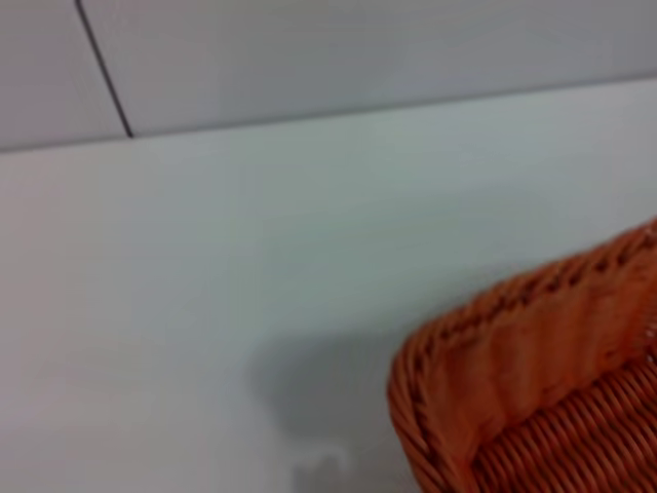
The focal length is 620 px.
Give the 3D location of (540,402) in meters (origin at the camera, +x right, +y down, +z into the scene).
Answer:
(0.107, 0.075, 0.308)

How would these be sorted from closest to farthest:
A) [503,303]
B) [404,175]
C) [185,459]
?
[503,303], [185,459], [404,175]

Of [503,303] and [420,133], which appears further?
[420,133]

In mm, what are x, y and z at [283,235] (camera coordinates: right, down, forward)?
(-23, -8, 379)

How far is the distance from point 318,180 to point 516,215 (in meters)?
0.126

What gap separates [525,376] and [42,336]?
257 millimetres

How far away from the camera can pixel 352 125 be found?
17.17 inches

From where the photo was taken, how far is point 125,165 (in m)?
0.422

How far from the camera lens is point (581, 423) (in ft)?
1.004

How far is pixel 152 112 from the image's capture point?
0.422 meters

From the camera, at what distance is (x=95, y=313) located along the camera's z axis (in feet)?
1.170

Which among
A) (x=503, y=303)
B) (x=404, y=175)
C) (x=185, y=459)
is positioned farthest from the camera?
(x=404, y=175)

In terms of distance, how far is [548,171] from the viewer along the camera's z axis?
0.409 m

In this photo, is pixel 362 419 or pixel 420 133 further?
pixel 420 133

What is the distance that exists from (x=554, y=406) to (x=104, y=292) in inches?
9.93

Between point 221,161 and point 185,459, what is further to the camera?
point 221,161

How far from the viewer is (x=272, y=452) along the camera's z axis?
309 millimetres

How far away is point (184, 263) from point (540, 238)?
0.696ft

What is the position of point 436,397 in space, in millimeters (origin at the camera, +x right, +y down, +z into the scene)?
(47, 61, 258)

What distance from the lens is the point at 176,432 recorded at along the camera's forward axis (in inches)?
12.47

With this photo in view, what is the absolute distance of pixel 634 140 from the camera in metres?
0.428

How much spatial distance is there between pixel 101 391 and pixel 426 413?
184 millimetres

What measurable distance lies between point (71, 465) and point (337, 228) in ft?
0.629
